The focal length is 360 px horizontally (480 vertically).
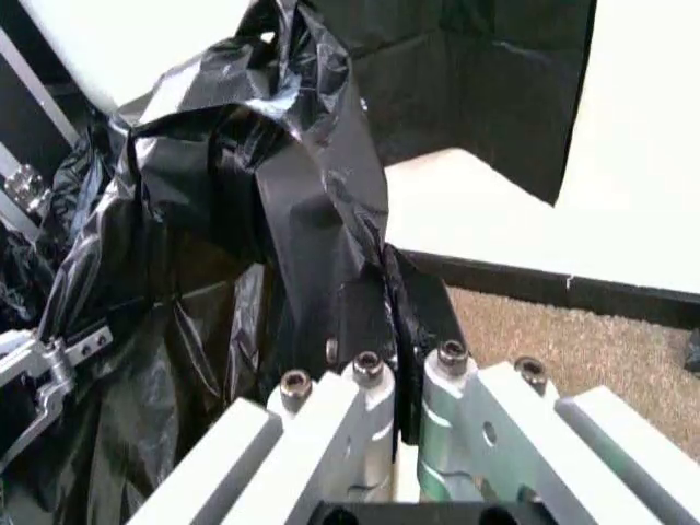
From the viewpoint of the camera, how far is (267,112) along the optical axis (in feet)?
0.44

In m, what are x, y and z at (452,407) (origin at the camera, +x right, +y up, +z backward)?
(0.026, -0.026, -0.086)

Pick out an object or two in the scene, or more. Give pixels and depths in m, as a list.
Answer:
- garbage bag (327, 220): 0.134 m

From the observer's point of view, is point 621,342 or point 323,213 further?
point 621,342

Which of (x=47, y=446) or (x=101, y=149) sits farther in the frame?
(x=101, y=149)

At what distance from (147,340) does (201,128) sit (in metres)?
0.16

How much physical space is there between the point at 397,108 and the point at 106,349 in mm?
339

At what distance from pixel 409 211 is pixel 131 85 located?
50.6 cm

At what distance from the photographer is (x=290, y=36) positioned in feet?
0.47

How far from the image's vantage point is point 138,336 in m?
0.27

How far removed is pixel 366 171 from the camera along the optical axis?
134 mm

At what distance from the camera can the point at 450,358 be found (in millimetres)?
88

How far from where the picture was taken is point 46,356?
22.1 cm

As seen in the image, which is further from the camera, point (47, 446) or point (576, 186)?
point (576, 186)

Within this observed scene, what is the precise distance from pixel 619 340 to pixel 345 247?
1.683ft

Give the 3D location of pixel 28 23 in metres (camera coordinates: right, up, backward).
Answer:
(-0.813, 0.462, -0.915)

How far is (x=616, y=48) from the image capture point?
1.042 feet

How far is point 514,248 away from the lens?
0.51m
